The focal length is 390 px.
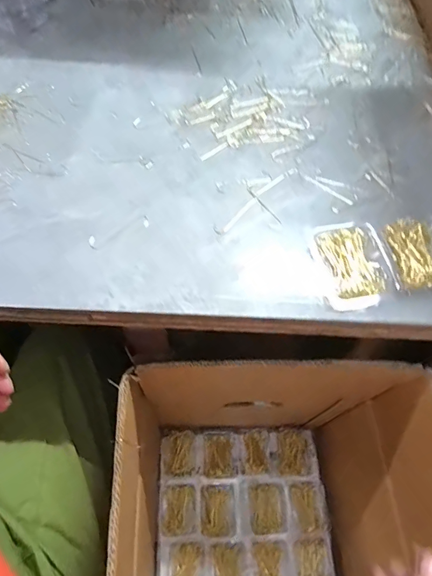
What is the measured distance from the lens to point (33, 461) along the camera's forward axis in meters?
0.443

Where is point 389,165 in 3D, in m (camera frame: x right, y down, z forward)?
(0.198, -0.141, 0.459)

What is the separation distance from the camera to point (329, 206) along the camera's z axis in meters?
0.431

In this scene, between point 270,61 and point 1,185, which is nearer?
point 1,185

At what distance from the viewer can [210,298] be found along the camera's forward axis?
0.365m

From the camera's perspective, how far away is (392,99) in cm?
51.5

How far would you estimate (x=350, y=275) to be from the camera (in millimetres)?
370

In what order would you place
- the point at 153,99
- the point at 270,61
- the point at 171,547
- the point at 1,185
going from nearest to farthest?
the point at 1,185
the point at 153,99
the point at 270,61
the point at 171,547

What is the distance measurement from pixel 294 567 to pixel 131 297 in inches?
22.57

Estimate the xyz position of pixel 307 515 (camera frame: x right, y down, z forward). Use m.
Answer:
(0.155, 0.387, 0.677)

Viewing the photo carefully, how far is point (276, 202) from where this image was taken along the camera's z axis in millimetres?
423

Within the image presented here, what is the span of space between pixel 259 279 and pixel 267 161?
0.508 feet

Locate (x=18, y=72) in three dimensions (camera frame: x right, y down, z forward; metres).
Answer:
(-0.260, -0.285, 0.502)

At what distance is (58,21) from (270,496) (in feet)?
2.698

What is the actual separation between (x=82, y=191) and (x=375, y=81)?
413 millimetres

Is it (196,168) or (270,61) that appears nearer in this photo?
(196,168)

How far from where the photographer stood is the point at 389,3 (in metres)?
0.638

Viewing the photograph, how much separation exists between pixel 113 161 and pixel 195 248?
0.486 ft

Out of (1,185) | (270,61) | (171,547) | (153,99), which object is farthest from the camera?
(171,547)

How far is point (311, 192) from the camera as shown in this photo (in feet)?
1.435

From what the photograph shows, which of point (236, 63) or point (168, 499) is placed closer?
point (236, 63)

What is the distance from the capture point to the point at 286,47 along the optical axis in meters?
0.556

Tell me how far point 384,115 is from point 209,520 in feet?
2.189
